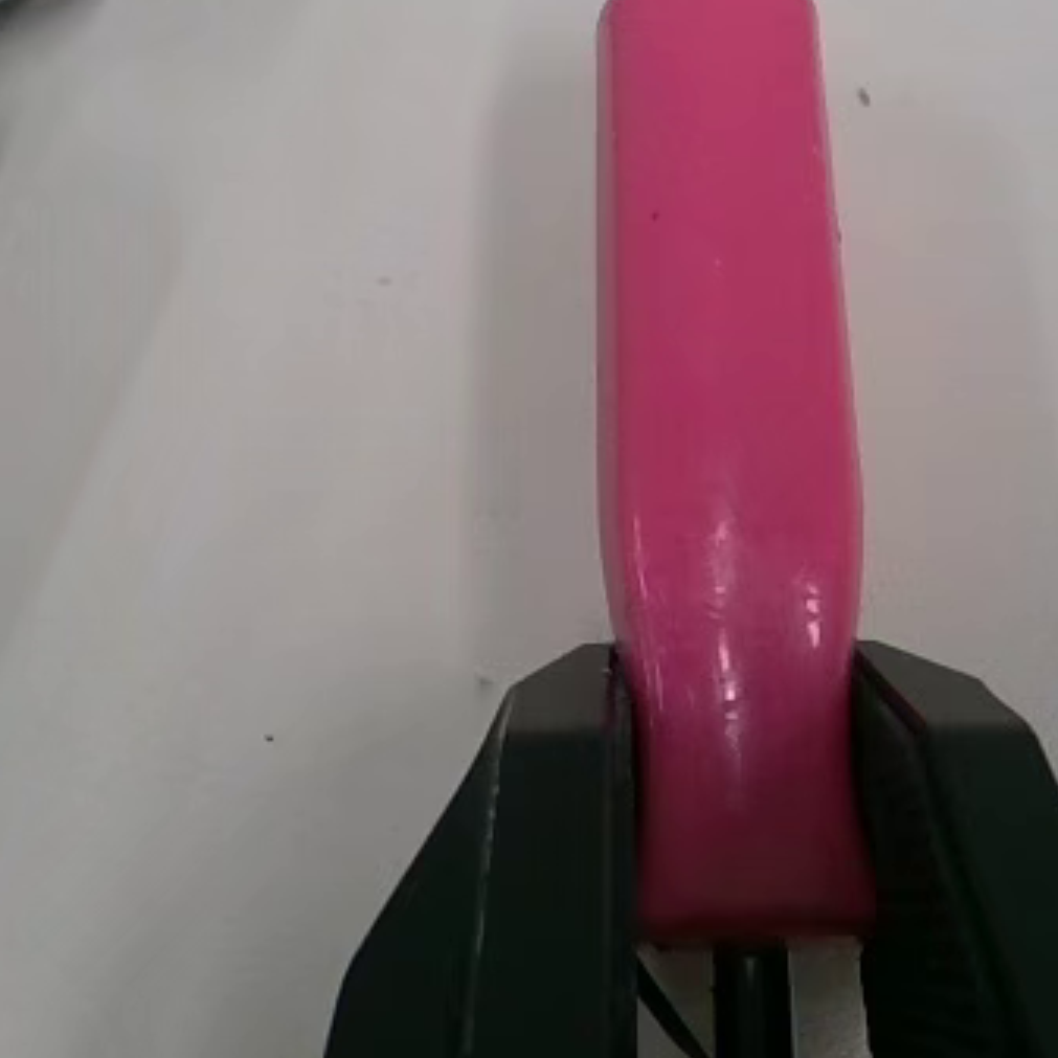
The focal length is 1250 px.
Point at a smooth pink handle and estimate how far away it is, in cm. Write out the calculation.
Location: (733, 481)
Endpoints: (599, 448), (853, 441)
Span in pixels = √((853 - 599)² + (448 - 441)²) = 254 px
Physical span ≈ 2.0 cm
Depth = focal length × physical span / span in pixels = 1250 × 2.0 / 254 = 9.8 cm
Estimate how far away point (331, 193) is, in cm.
12.6
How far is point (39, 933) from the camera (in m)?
0.100
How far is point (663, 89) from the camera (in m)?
0.111
